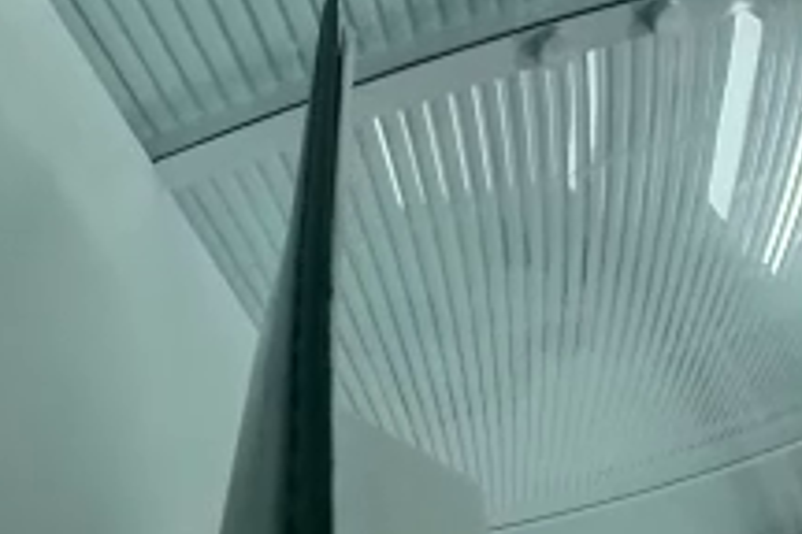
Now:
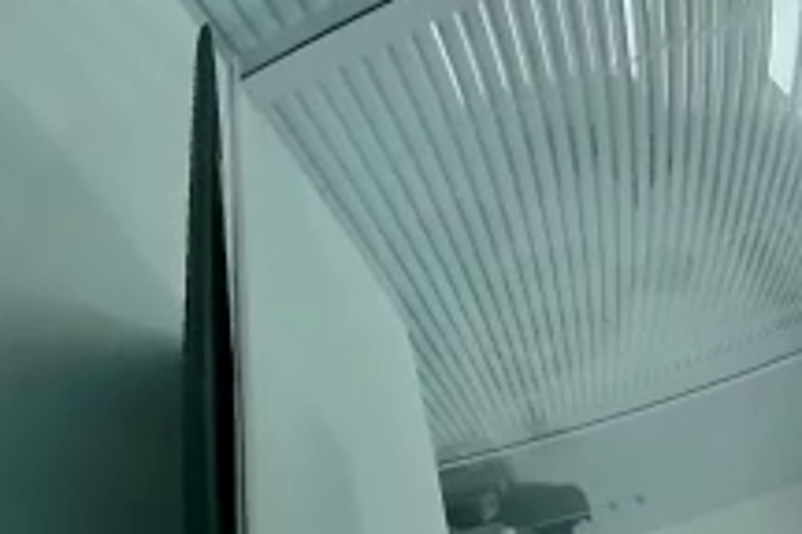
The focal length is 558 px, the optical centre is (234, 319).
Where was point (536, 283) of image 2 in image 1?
[460, 384]
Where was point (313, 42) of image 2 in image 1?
[231, 133]
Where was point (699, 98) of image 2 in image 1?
[636, 219]
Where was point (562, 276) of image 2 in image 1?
[486, 379]
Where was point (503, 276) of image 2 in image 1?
[426, 374]
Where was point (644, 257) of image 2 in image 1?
[570, 368]
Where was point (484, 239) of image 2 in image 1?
[409, 336]
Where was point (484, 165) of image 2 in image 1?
[413, 264]
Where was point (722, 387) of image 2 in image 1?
[644, 499]
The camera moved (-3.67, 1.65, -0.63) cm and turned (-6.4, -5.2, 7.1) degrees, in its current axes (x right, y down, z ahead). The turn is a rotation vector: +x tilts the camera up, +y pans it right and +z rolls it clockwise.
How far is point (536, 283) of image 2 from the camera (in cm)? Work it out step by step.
Same point in image 1: (460, 384)
Lens distortion: too large to triangulate
Depth by eye ≈ 76.4 cm
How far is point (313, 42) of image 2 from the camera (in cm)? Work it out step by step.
Same point in image 1: (231, 133)
Lens distortion: too large to triangulate
Depth by eye ≈ 42.1 cm
